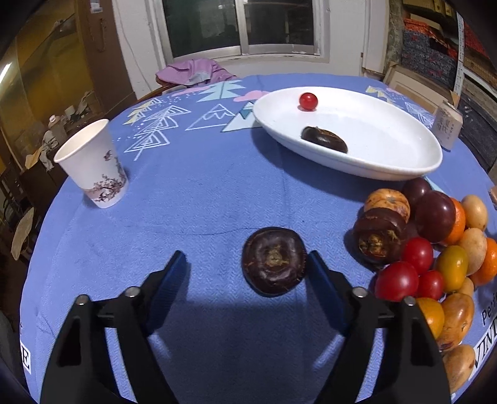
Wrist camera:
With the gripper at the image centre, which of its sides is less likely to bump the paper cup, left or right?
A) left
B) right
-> B
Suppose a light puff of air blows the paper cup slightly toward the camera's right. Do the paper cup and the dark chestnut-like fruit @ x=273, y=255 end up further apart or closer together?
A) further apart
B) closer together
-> B
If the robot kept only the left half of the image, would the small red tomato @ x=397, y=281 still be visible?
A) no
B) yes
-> A
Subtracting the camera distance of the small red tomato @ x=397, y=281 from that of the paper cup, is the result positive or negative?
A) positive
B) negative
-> A
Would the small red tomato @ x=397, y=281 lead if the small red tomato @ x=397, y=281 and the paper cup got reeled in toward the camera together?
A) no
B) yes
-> B
